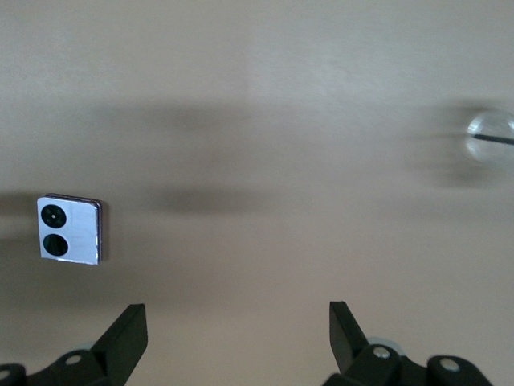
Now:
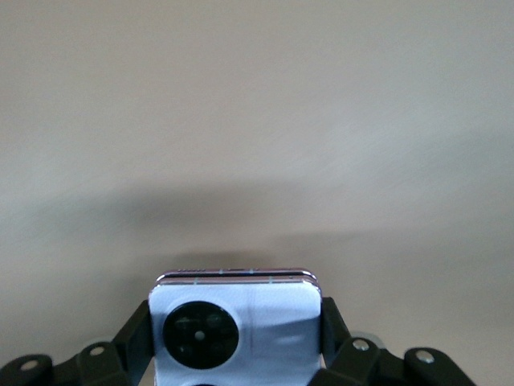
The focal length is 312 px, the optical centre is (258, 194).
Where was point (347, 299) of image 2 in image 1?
[243, 155]
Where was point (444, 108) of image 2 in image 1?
[322, 44]
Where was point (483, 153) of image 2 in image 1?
[340, 79]
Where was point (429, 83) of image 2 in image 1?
[315, 25]
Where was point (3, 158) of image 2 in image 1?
[36, 27]
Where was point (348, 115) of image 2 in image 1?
[260, 38]
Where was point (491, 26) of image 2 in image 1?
out of view
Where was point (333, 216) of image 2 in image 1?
[241, 103]
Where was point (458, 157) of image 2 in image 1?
[324, 78]
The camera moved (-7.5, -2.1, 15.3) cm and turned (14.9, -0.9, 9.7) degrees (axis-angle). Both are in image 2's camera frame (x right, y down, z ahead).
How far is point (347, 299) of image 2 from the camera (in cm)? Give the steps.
Same point in image 1: (243, 155)
Lens distortion: small
With the camera's turn undone = (243, 155) rotated by (-14.9, 0.9, -9.7) degrees = (248, 239)
Shift in x = 248 - 347 = -99 px
Pixels from centre = 248 - 258 = -10 px
Depth = (focal length * move right - pixels from centre * move ahead) / shift = (312 * (-7.5) - (-10) * 15.3) / (-99) = (-2340 - (-153)) / (-99) = -2187 / (-99) = 22.1 cm
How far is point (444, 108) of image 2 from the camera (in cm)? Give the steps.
Same point in image 1: (322, 44)
Lens distortion: small
With the camera's turn undone = (322, 44) rotated by (-14.9, 0.9, -9.7) degrees = (304, 126)
Shift in x = 304 - 444 = -140 px
Pixels from centre = 304 - 258 = 46 px
Depth = (focal length * move right - pixels from centre * move ahead) / shift = (312 * (-7.5) - 46 * 15.3) / (-140) = (-2340 - 703.8) / (-140) = -3043.8 / (-140) = 21.7 cm
